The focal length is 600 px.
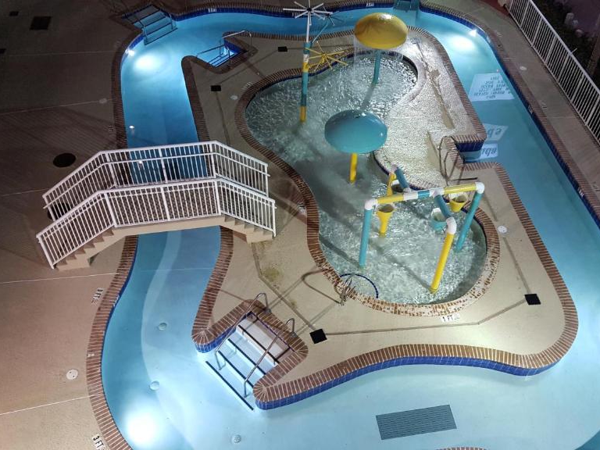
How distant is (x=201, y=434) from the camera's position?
36.7ft

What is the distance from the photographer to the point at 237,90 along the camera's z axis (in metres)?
17.5

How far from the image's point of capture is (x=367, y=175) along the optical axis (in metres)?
15.7

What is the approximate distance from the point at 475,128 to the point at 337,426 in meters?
9.58

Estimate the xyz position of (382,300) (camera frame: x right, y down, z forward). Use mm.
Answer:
(1782, 1626, 12762)

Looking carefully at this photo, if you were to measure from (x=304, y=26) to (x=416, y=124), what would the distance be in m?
6.49

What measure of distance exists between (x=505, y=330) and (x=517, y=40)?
11.9 m

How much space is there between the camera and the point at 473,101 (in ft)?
59.2

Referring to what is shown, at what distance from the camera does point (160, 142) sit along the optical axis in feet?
54.1

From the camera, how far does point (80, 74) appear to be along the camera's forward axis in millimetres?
17761

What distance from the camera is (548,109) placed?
1735 cm

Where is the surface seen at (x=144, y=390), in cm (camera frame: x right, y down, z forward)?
(-299, 320, 1172)

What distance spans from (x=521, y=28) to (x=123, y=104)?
44.5ft

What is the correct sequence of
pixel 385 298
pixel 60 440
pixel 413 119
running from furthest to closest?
pixel 413 119
pixel 385 298
pixel 60 440

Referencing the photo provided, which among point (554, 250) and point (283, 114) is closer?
point (554, 250)

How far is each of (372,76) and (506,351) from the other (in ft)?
32.9

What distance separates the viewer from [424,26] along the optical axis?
2089cm

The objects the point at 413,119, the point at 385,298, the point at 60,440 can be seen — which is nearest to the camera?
the point at 60,440

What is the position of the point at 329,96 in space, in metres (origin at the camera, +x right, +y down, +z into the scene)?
(0.88, -3.85, 17.79)

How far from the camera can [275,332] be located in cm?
1210

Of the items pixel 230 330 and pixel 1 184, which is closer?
pixel 230 330

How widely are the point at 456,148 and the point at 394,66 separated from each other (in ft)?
14.1

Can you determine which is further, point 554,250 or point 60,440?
point 554,250
